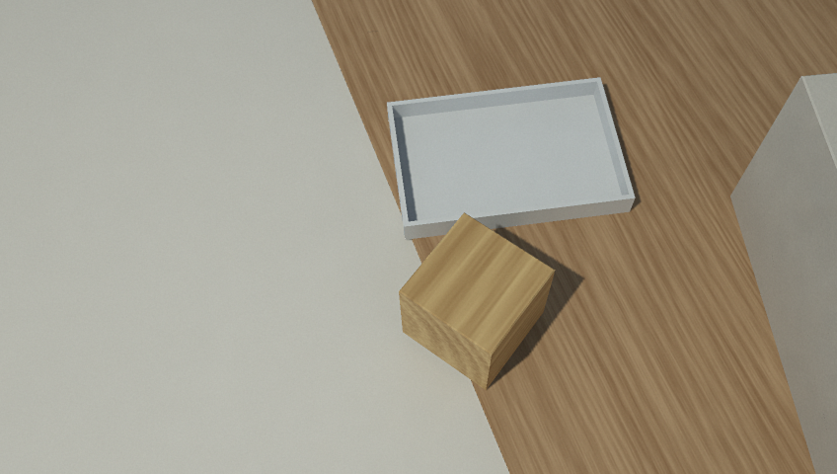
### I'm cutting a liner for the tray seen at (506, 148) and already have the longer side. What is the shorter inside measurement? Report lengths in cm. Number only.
5

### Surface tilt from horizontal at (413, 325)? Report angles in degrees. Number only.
90

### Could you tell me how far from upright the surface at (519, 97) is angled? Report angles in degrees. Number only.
0

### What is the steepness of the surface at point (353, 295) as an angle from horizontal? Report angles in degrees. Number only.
0

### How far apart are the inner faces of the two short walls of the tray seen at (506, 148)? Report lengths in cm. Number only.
8

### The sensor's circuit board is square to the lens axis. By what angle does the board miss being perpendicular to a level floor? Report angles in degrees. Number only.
62

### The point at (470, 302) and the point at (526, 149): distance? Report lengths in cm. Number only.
8

